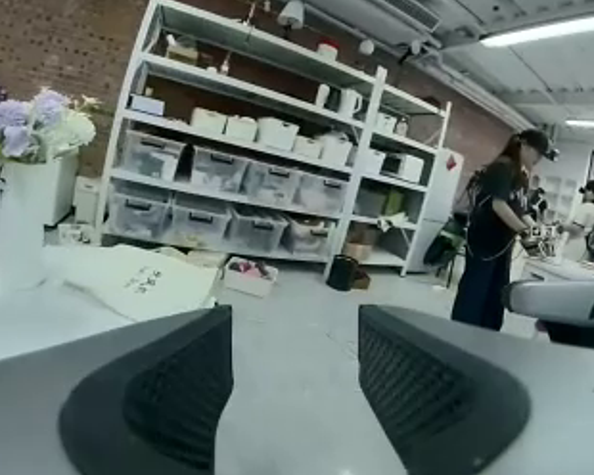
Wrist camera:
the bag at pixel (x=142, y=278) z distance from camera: 61 centimeters
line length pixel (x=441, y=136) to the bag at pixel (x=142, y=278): 304 centimeters
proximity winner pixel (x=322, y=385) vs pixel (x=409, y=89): pixel (x=322, y=385)
